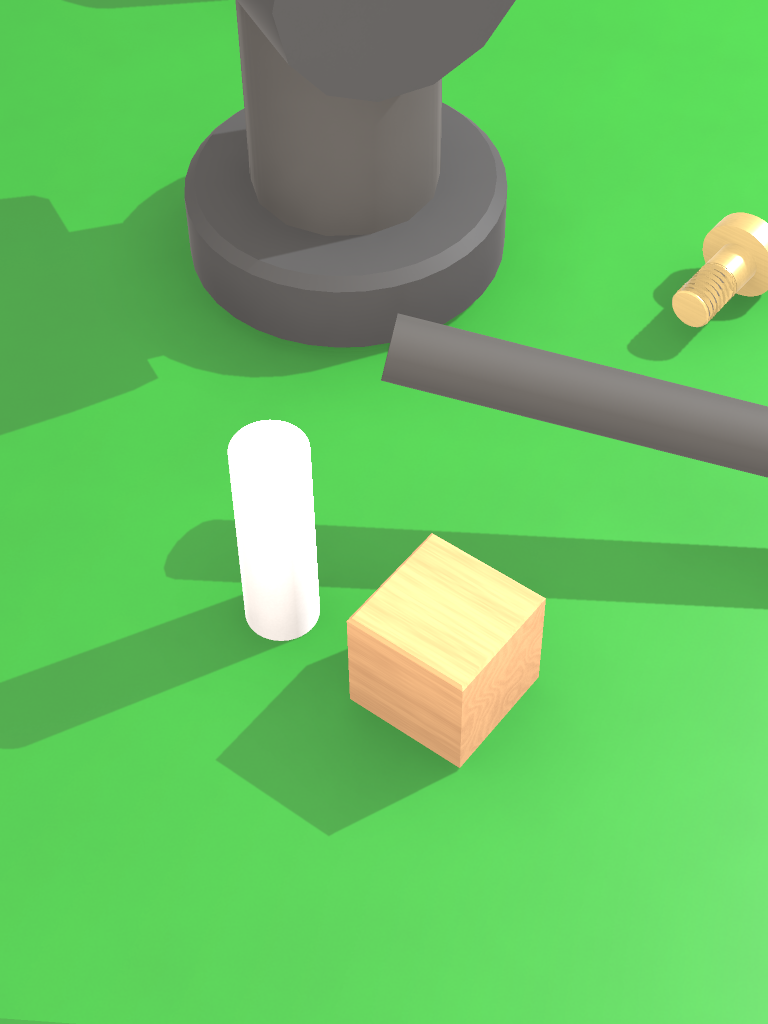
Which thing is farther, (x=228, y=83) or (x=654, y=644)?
(x=228, y=83)

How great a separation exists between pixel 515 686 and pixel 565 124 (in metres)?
0.290

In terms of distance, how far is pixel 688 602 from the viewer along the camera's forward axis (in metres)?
0.601

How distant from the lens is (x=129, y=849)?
0.544 metres

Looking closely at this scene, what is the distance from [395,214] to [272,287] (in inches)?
2.04

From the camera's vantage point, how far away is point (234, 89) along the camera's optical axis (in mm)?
780

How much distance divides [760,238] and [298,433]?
0.219m

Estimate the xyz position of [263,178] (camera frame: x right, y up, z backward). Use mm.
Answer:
(-43, 119, -666)

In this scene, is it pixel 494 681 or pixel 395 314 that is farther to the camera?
pixel 395 314

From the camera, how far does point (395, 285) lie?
65.5cm

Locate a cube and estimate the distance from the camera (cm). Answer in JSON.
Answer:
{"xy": [445, 648], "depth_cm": 53.8}

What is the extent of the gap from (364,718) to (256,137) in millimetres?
215

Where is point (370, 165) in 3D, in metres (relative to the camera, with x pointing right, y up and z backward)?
(-0.005, 0.120, -0.643)

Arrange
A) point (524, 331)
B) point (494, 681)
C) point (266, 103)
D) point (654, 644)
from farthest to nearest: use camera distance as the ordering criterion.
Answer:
point (524, 331)
point (266, 103)
point (654, 644)
point (494, 681)

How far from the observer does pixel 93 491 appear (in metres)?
0.635

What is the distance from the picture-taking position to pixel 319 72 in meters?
0.584

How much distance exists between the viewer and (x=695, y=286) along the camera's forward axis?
0.666 meters

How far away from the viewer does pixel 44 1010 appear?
0.512m
